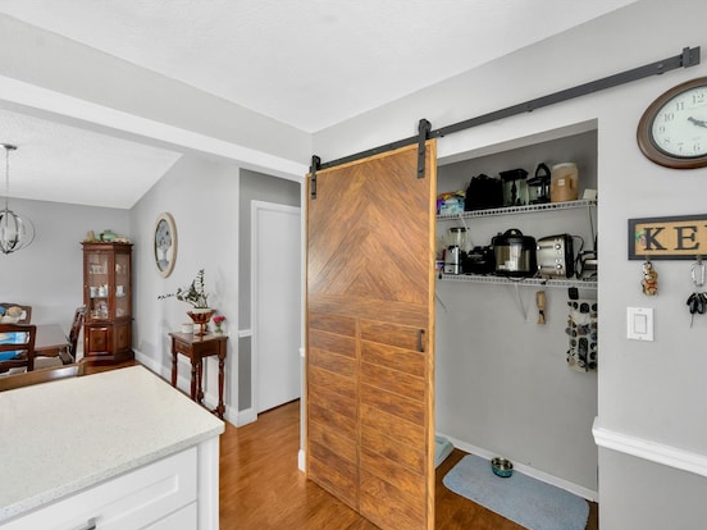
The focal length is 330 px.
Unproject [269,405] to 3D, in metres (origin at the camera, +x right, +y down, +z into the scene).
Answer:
(-0.87, 1.45, 3.43)

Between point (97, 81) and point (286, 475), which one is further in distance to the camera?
point (286, 475)

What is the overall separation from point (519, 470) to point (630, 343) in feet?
5.26

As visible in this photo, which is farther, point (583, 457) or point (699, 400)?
point (583, 457)

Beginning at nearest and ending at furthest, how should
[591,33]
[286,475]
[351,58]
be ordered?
[591,33], [351,58], [286,475]

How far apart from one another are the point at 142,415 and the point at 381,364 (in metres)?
1.11

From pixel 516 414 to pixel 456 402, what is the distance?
462 mm

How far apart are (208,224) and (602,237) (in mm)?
3480

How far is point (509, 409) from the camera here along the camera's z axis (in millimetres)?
2328

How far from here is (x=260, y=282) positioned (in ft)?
11.0

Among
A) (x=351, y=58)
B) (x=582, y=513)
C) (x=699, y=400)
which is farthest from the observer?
(x=582, y=513)

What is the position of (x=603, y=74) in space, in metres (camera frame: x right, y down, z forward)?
(0.95, -0.72, 1.24)

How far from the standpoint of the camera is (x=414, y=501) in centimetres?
170

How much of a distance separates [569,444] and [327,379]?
1600mm

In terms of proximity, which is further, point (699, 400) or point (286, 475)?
point (286, 475)

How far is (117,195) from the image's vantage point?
5.09 m

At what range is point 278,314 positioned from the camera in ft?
11.5

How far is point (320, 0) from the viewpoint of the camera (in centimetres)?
120

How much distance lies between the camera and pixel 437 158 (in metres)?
1.70

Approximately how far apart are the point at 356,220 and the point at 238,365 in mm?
2028

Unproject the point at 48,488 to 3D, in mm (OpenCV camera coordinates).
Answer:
(-761, 558, 837)

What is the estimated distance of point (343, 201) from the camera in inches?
80.2

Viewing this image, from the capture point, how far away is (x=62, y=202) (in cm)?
506
